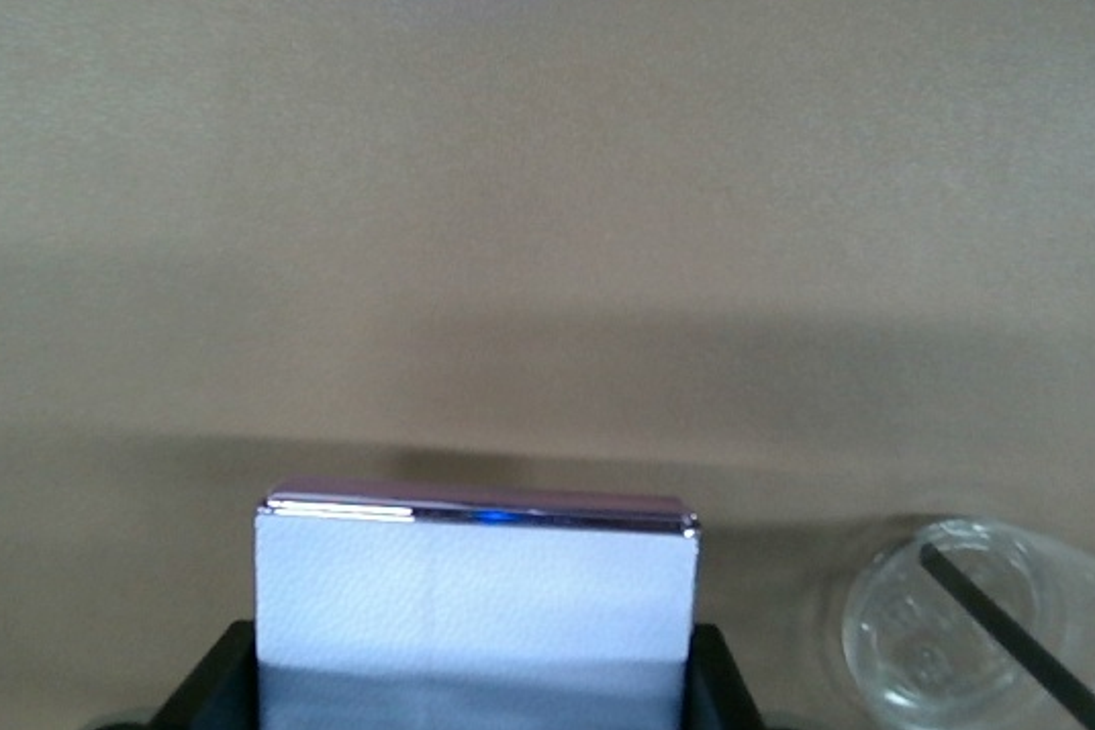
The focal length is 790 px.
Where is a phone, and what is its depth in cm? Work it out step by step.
Location: (472, 653)
Edges: (260, 666), (685, 666)
Size in the image = 685 - 260 = 425 px
Real size ≈ 7.2 cm
Distance = focal length × real size / size in the image = 790 × 7.2 / 425 = 13.4 cm
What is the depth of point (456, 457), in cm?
19.5
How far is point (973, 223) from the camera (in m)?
0.19
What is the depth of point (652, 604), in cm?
13.1
